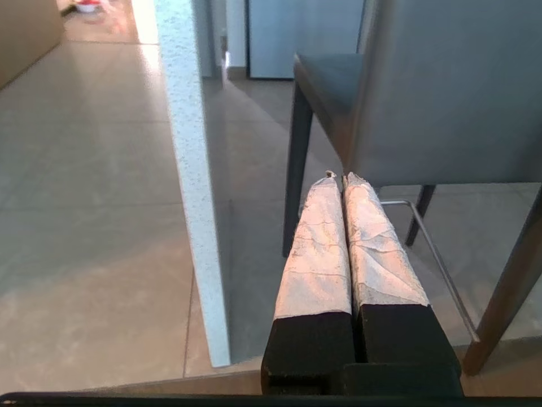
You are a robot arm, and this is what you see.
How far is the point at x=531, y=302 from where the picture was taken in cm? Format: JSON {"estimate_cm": 97}
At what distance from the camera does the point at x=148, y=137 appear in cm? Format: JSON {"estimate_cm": 170}
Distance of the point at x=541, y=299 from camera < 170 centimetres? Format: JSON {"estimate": true}
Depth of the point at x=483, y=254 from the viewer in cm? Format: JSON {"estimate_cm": 112}
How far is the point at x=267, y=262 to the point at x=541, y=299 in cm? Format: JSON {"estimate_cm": 80}
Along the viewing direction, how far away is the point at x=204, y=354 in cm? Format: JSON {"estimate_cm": 87}
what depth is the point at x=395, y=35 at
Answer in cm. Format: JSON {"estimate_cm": 34}
